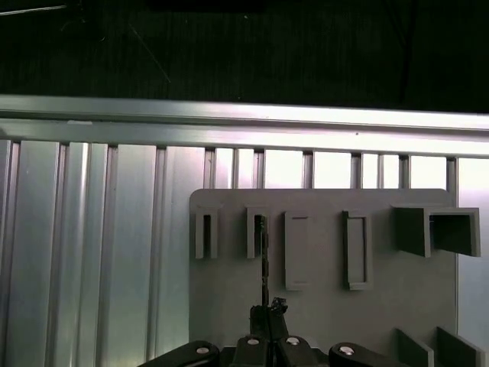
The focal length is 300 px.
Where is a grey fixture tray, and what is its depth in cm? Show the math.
Location: (362, 259)
Endpoints: (190, 277), (454, 277)
Apparent size = 454 − 190 = 264 px
True size ≈ 20.9 cm
Depth = focal length × true size / apparent size = 300 × 20.9 / 264 = 23.8 cm
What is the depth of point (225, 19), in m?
1.037
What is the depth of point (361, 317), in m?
0.233
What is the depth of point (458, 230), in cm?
21.3
